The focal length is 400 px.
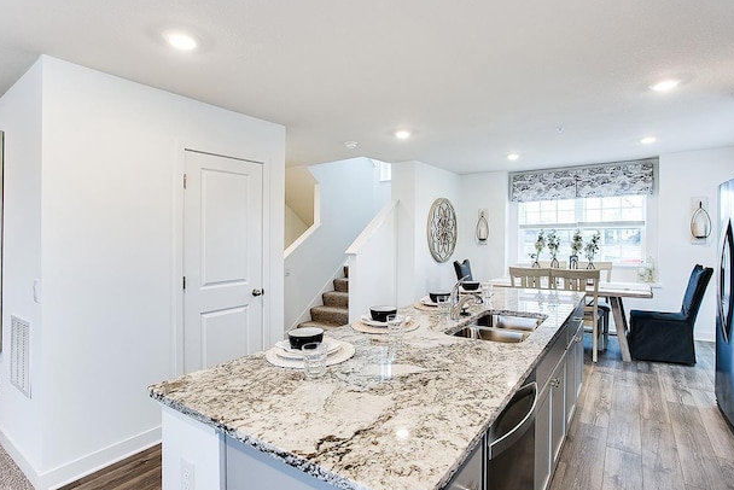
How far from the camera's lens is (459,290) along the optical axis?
2.71 metres

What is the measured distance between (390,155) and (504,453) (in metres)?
3.94

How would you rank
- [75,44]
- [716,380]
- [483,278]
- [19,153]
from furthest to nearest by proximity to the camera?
[483,278], [716,380], [19,153], [75,44]

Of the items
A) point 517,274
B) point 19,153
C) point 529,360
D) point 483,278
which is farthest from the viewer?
point 483,278

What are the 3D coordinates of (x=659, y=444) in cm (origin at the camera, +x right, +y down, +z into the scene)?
(187, 128, 252)

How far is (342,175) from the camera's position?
19.3ft

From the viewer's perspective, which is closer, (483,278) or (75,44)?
(75,44)

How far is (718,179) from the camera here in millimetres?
4550

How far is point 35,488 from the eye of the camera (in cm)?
212

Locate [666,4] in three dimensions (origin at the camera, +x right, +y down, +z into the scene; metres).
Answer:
(1.26, -1.01, 1.65)

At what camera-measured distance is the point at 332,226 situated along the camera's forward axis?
5643 millimetres

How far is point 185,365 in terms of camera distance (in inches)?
108

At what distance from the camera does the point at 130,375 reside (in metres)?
2.45

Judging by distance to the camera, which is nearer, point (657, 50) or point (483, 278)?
point (657, 50)

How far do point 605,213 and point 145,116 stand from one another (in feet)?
18.4

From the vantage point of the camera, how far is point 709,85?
2547mm

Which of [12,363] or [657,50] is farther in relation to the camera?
[12,363]

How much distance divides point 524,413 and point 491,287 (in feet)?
5.15

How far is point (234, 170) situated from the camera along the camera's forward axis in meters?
3.03

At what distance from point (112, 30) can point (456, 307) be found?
216 cm

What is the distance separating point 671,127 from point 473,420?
3911mm

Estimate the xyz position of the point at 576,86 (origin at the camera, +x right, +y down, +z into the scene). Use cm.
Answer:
(136, -103, 256)

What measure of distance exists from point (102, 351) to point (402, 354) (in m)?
1.89
